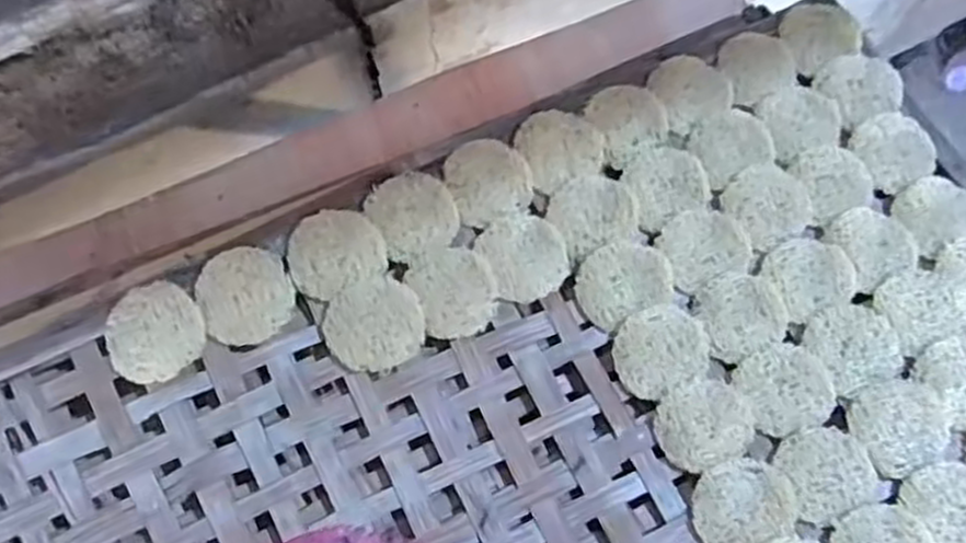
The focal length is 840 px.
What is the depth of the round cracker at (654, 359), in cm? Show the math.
Opposite edges: (618, 376), (702, 323)
True size: about 8.4 cm
Size in pixels = sqrt((702 - 618)^2 + (376 - 323)^2) = 99 px
Depth = focal length * true size / size in pixels = 840 * 8.4 / 99 = 71.3 cm
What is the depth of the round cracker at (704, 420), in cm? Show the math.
Opposite edges: (658, 443), (748, 405)
True size: about 7.9 cm
Size in pixels = sqrt((748 - 658)^2 + (443 - 405)^2) = 98 px
Depth = focal length * true size / size in pixels = 840 * 7.9 / 98 = 67.7 cm
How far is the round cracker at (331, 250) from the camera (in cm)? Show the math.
Opposite edges: (291, 276), (379, 230)
True size: about 8.5 cm
Size in pixels = sqrt((379 - 291)^2 + (276 - 230)^2) = 99 px
Depth = focal length * true size / size in pixels = 840 * 8.5 / 99 = 72.1 cm
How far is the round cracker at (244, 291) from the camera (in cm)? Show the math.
Opposite edges: (194, 295), (296, 295)
True size: about 8.5 cm
Size in pixels = 296 - 194 = 102 px
Depth = focal length * true size / size in pixels = 840 * 8.5 / 102 = 70.0 cm
